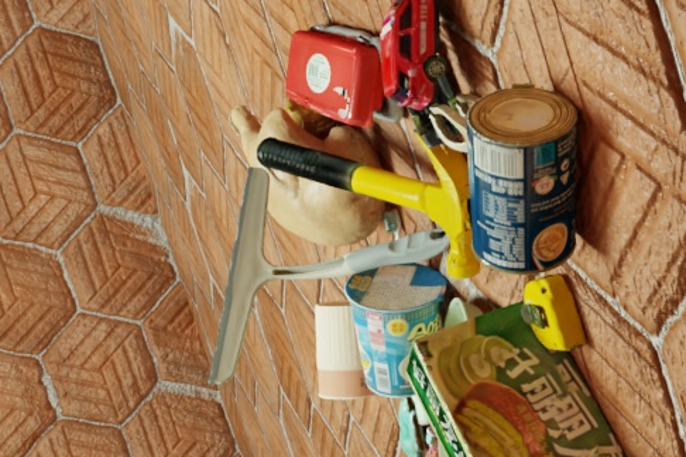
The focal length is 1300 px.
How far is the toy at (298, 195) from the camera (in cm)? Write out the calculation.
Endpoints: (244, 156), (378, 157)
Real size ≈ 14.1 cm
Size in pixels = √((378 - 244)² + (157 - 156)²) = 134 px
Depth = focal length · real size / size in pixels = 1300 · 14.1 / 134 = 136.8 cm
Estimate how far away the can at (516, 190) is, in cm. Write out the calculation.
Endpoints: (522, 85), (522, 272)
Real size ≈ 13.0 cm
Size in pixels = 272 - 85 = 187 px
Depth = focal length · real size / size in pixels = 1300 · 13.0 / 187 = 90.4 cm
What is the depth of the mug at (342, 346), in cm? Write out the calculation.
Endpoints: (336, 305), (344, 400)
Real size ≈ 11.1 cm
Size in pixels = √((344 - 336)² + (400 - 305)²) = 95 px
Depth = focal length · real size / size in pixels = 1300 · 11.1 / 95 = 151.9 cm
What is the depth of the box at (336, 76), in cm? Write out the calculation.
Endpoints: (338, 26), (339, 123)
Real size ≈ 9.5 cm
Size in pixels = √((339 - 338)² + (123 - 26)²) = 97 px
Depth = focal length · real size / size in pixels = 1300 · 9.5 / 97 = 127.3 cm
